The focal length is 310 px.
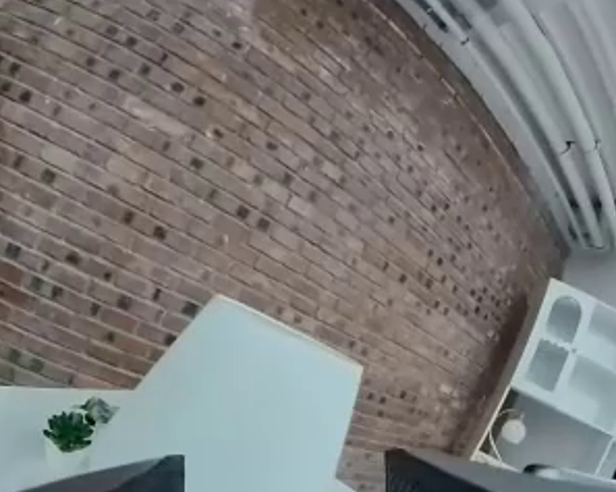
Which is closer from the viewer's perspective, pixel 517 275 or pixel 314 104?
pixel 314 104

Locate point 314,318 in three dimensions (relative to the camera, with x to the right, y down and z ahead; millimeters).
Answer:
(25, 277, 1177)

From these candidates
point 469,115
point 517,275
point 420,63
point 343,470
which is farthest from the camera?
point 517,275

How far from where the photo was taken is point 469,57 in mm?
1452

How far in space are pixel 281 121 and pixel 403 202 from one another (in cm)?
62.7

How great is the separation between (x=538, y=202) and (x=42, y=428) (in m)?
2.735

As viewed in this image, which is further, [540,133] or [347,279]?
[540,133]

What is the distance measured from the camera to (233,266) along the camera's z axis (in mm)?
1027

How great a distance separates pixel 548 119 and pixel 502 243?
75.9 cm

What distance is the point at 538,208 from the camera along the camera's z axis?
2.009m

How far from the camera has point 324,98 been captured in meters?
1.179

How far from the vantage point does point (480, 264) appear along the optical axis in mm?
1667

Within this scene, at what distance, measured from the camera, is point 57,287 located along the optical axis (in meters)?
0.770

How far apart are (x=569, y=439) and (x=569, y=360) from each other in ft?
2.012

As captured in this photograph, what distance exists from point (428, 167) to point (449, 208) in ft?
0.786

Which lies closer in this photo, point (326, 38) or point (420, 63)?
point (326, 38)

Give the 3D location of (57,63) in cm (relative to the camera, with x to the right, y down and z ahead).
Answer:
(-74.7, -59.7, 75.5)

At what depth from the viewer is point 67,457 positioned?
1.054 feet

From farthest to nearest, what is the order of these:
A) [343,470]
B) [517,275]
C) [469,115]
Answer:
[517,275]
[469,115]
[343,470]

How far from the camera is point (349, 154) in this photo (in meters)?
1.234

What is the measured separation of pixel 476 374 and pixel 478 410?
318mm

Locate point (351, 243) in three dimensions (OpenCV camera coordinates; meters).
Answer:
(0.173, -0.010, 1.247)

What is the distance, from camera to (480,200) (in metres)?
1.646
